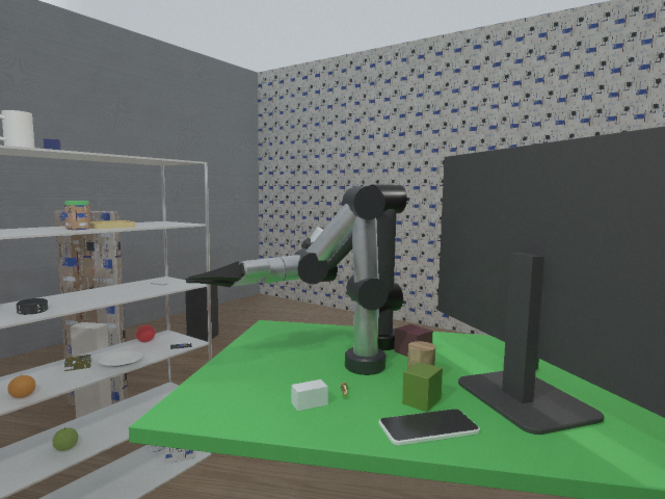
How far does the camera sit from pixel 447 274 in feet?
3.491

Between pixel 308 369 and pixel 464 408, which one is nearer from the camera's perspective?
pixel 464 408

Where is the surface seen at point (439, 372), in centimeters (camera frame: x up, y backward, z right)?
(-22.8, -80.8, 19.7)

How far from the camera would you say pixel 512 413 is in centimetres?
76.0

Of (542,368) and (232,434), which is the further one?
(542,368)

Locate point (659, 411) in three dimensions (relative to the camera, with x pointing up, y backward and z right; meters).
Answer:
(-0.218, -0.587, 0.440)

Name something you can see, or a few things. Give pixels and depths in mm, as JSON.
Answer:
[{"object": "phone", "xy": [427, 426], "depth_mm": 715}, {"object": "monitor", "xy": [560, 270], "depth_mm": 738}, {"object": "box", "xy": [410, 336], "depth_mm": 1031}, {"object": "block", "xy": [422, 386], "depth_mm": 780}]

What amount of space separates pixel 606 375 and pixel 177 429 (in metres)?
0.678

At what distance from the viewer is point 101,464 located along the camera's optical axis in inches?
74.44

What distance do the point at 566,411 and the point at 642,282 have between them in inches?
11.48

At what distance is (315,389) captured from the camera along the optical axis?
786 millimetres

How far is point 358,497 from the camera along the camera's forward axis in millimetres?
1703

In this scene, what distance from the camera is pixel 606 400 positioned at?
832mm

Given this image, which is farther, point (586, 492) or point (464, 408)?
point (464, 408)

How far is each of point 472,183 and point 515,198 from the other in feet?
0.466

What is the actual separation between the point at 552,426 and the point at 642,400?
0.152m

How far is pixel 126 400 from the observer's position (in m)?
1.910

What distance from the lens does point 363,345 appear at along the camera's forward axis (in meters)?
0.945
